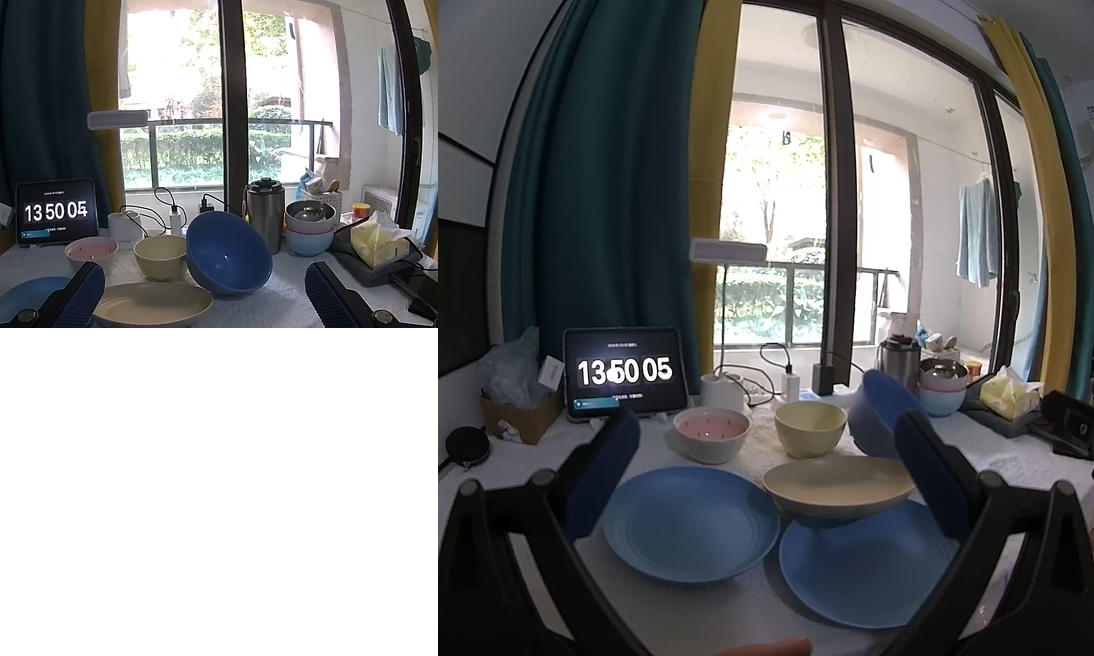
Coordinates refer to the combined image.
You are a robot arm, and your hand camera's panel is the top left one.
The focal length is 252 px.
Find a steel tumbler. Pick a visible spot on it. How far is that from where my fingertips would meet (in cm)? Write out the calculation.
Where the fingertips would meet: pixel (206, 259), depth ≈ 12.9 cm
Steel tumbler: pixel (265, 211), depth ≈ 52.3 cm
Forward = object depth − fingertip depth = 52.3 − 12.9 = 39.4 cm
Right of the fingertips ≈ 12.8 cm
Down from the fingertips ≈ 0.9 cm
Total distance = √(forward² + right² + down²) = √(39.4² + 12.8² + 0.9²) = 41.4 cm
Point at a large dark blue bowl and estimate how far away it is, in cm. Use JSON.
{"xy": [228, 252], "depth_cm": 47.8}
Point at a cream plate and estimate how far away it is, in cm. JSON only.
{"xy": [152, 307], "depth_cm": 38.0}
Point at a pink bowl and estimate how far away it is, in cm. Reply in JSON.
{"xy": [91, 252], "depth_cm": 51.7}
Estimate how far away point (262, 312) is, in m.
0.358
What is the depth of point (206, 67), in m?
1.943
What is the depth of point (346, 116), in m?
2.045
